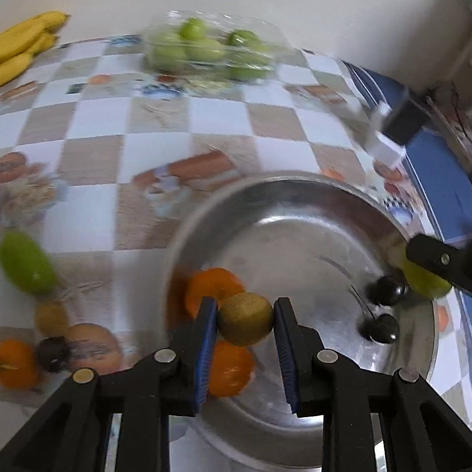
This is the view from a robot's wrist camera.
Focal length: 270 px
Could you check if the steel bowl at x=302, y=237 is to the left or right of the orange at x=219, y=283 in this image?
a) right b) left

a) right

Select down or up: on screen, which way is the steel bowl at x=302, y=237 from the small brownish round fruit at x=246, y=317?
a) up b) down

a) up

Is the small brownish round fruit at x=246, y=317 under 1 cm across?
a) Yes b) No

b) No

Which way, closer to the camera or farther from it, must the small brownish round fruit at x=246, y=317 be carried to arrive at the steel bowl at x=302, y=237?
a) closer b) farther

b) farther

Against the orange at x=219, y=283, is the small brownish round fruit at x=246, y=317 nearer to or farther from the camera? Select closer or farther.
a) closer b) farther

a) closer

